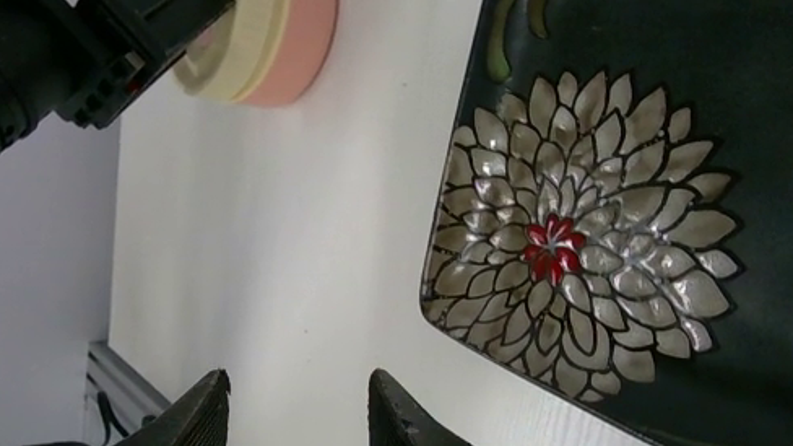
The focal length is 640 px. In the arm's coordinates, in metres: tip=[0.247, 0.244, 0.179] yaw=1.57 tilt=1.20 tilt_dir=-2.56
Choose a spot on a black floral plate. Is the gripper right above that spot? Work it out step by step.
Black floral plate: pixel (629, 246)
Where the gripper would land: (628, 351)
Error right in the image ≈ -0.001 m
Error up in the image ≈ 0.040 m
Image right, in the arm's axes = (cos(yaw), sin(yaw)) = (cos(1.57), sin(1.57)) = (0.001, 1.000)
Image up, in the arm's axes = (-sin(yaw), cos(yaw)) = (-1.000, 0.001)
Move = error right × image right + error up × image up = -0.001 × (0.001, 1.000) + 0.040 × (-1.000, 0.001) = (-0.040, -0.001) m
Target = tip + move = (0.247, 0.244) + (-0.040, -0.001) = (0.207, 0.243) m
Distance to move = √((-0.040)² + (-0.001)²) = 0.040 m
Lined up (within 0.02 m)? 0.040 ≥ 0.02, so no
